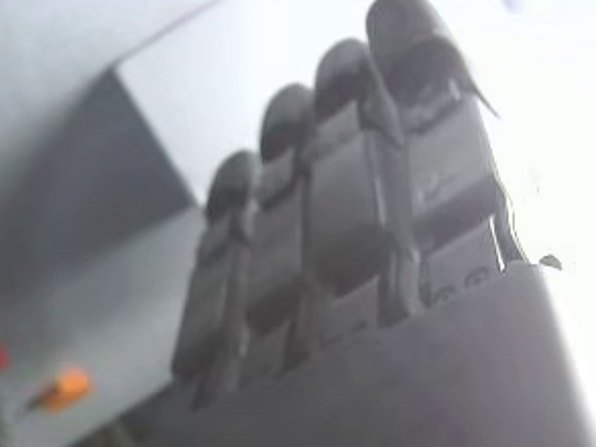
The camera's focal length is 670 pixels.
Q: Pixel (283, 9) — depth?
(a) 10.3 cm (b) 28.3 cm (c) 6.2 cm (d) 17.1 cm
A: b
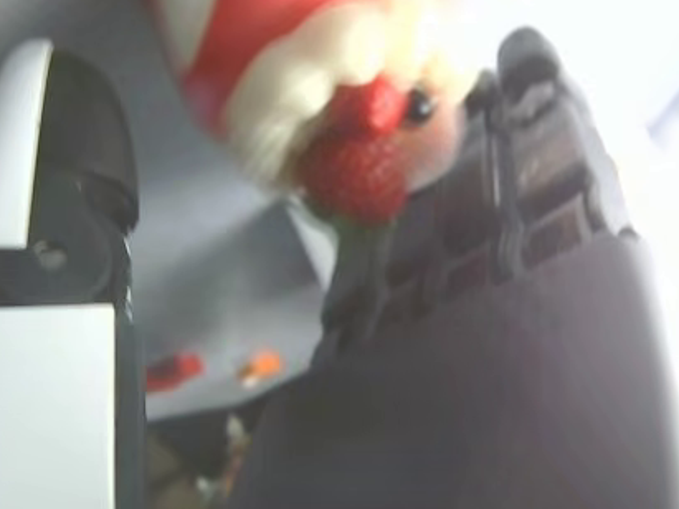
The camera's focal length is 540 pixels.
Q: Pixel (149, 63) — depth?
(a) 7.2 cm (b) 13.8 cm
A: b
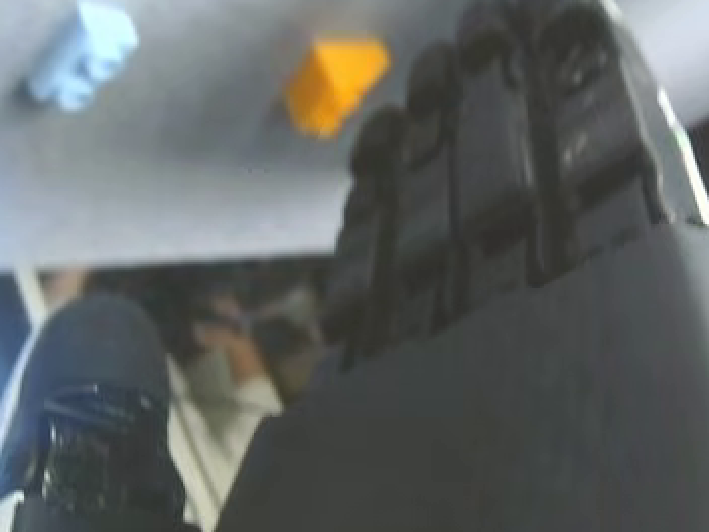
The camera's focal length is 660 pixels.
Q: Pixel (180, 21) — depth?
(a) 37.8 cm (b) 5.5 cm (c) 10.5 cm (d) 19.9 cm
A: d
